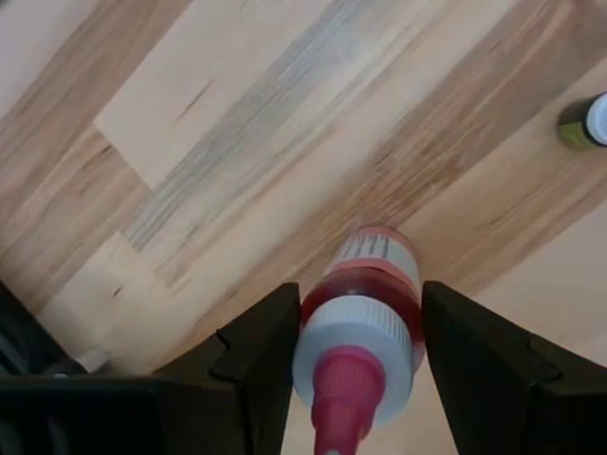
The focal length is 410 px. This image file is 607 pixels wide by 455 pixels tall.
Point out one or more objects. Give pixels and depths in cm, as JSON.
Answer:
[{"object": "white collar", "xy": [354, 325], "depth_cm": 9.0}, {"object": "red food coloring bottle", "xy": [358, 297], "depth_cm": 9.8}]

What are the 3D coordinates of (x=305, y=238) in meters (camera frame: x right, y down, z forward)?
(0.001, 0.005, 0.187)

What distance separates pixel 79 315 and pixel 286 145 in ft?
0.489

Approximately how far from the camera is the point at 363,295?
0.340ft

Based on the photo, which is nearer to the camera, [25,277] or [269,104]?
[269,104]

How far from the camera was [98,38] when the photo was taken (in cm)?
19.1

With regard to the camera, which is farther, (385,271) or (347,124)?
(347,124)

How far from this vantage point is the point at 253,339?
0.240ft

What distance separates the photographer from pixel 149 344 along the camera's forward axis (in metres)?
0.220

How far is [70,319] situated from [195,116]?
13.4 centimetres

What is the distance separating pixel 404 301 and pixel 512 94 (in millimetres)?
103

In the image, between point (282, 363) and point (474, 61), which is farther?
point (474, 61)

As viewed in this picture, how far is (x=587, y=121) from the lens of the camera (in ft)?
0.433

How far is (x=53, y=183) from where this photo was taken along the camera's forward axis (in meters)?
0.214

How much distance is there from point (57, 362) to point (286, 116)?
0.172m

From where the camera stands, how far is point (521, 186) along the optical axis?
0.160 m

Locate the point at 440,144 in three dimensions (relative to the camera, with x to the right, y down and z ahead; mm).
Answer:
(56, -34, 165)

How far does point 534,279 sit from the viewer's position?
0.545 feet
